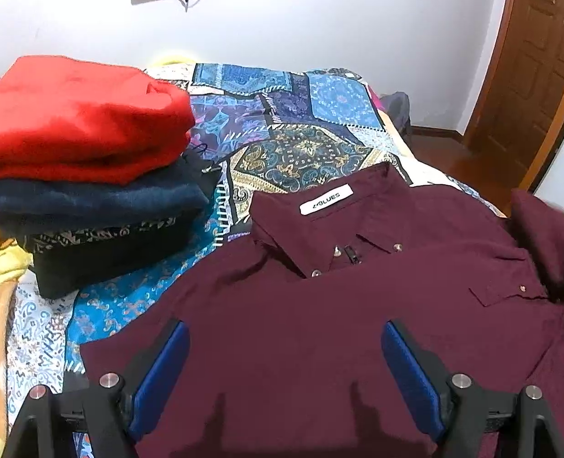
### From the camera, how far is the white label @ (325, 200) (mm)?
319 mm.

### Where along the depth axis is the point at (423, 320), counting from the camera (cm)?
Its depth is about 19.2 cm.

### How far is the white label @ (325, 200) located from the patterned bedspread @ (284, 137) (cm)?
Roughly 13.9 cm in a straight line.

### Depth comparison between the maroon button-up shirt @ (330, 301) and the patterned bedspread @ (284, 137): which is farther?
My answer is the patterned bedspread.

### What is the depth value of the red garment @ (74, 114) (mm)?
163 mm.

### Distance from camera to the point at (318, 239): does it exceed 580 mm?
No

